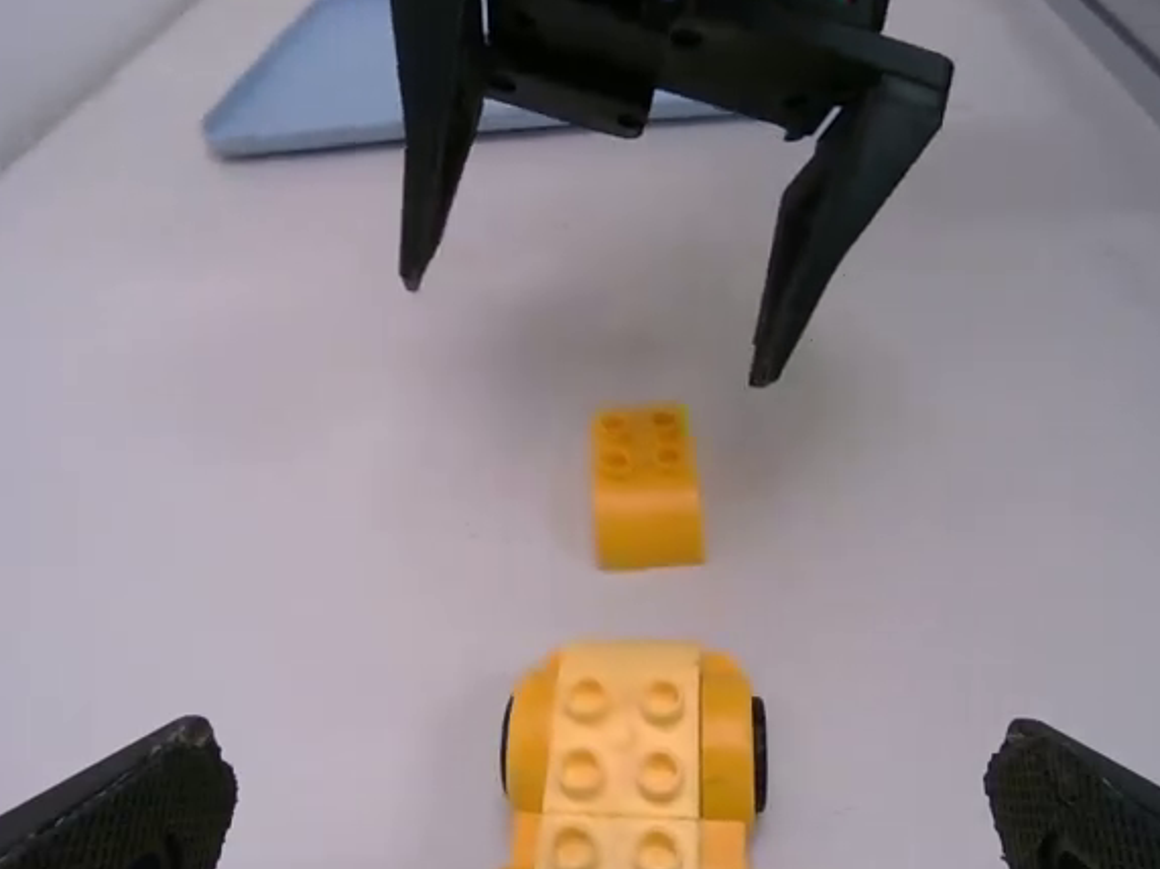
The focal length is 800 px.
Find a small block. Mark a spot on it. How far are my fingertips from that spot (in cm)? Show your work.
Where the fingertips would meet: pixel (604, 764), depth ≈ 9.5 cm
Small block: pixel (649, 488), depth ≈ 23.5 cm
Ahead = object depth - fingertip depth = 23.5 - 9.5 = 14.0 cm
Right of the fingertips ≈ 1.4 cm
Down from the fingertips ≈ -3.1 cm
Total distance = √(ahead² + right² + down²) = √(14.0² + 1.4² + (-3.1)²) = 14.4 cm
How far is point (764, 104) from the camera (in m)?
0.231
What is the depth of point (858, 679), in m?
0.213
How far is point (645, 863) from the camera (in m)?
0.149
